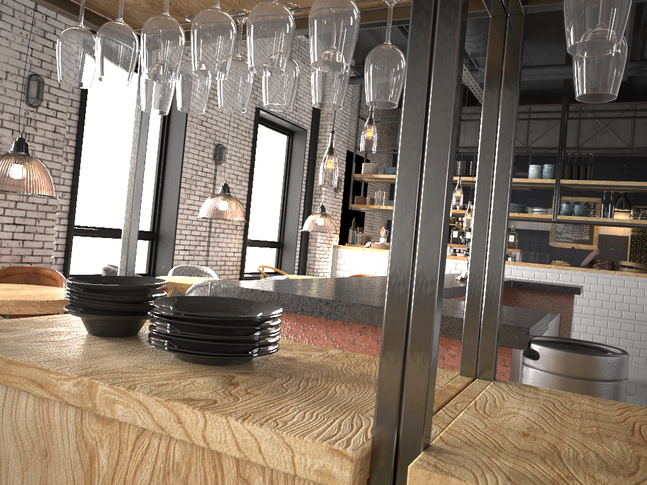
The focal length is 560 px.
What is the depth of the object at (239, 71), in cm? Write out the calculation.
Edges: (246, 9), (231, 112)
Physical size ~ 28.9 cm
Size in pixels = sqrt((246 - 231)**2 + (112 - 9)**2) = 104 px
Distance from the camera = focal length * physical size / size in pixels = 560 * 28.9 / 104 = 155.6 cm
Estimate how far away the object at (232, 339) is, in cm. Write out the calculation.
Edges: (150, 332), (279, 336)
Physical size ~ 30.6 cm
Size in pixels = sqrt((279 - 150)**2 + (336 - 332)**2) = 129 px
Distance from the camera = focal length * physical size / size in pixels = 560 * 30.6 / 129 = 132.8 cm
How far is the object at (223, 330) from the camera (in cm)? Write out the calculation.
Edges: (149, 326), (280, 329)
Physical size ~ 31.1 cm
Size in pixels = sqrt((280 - 149)**2 + (329 - 326)**2) = 131 px
Distance from the camera = focal length * physical size / size in pixels = 560 * 31.1 / 131 = 132.9 cm
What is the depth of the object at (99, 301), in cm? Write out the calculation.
Edges: (66, 297), (153, 303)
Physical size ~ 23.6 cm
Size in pixels = sqrt((153 - 66)**2 + (303 - 297)**2) = 87 px
Distance from the camera = focal length * physical size / size in pixels = 560 * 23.6 / 87 = 151.9 cm
